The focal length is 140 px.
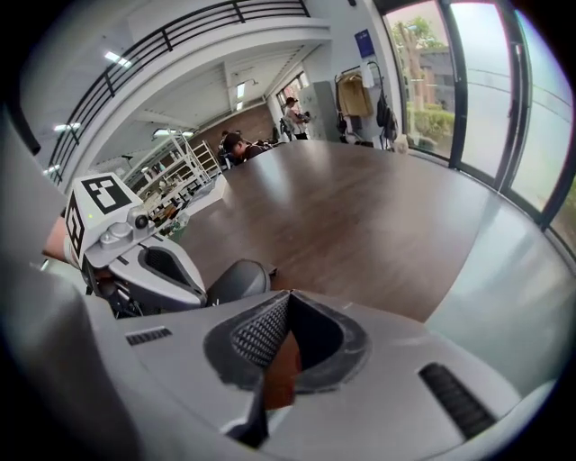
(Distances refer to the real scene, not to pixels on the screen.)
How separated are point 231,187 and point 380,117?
2.292 metres

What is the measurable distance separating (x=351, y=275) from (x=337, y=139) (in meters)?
3.624

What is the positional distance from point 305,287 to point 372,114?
3017 millimetres

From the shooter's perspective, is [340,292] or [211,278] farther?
[211,278]

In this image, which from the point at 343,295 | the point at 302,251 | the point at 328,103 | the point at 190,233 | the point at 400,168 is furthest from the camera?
the point at 328,103

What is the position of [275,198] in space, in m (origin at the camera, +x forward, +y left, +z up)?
(0.387, 0.039, 0.081)

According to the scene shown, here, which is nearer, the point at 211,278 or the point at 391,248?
the point at 391,248

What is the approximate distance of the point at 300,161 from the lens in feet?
1.839

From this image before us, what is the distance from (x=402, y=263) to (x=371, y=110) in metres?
2.937

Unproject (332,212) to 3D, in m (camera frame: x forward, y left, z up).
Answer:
(0.273, -0.089, 0.030)

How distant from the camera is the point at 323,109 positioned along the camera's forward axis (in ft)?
7.919

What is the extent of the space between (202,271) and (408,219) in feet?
1.396

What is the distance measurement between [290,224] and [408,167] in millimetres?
376

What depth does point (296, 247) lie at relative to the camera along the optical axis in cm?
23.9

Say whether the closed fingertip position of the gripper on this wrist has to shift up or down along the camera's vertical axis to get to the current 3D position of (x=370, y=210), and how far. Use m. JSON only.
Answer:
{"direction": "up", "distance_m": 0.085}

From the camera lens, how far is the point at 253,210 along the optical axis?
378 millimetres

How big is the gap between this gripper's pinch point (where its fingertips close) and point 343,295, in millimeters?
99

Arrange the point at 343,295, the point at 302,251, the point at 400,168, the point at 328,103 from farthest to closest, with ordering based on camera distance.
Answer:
the point at 328,103, the point at 400,168, the point at 302,251, the point at 343,295

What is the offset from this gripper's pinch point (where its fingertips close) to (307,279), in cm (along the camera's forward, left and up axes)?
(8.4, -3.3, -2.5)

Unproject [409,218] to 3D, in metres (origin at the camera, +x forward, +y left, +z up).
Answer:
(0.196, -0.215, 0.014)

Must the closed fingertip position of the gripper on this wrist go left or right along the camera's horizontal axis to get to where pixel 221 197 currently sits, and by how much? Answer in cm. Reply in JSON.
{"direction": "left", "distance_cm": 28.5}

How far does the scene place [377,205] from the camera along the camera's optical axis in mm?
243

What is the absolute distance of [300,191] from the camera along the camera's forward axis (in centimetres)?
37.4

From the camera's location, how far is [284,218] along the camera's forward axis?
1.008 ft

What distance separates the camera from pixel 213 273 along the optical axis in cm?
25.0

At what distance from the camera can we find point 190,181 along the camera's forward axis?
2.255 metres
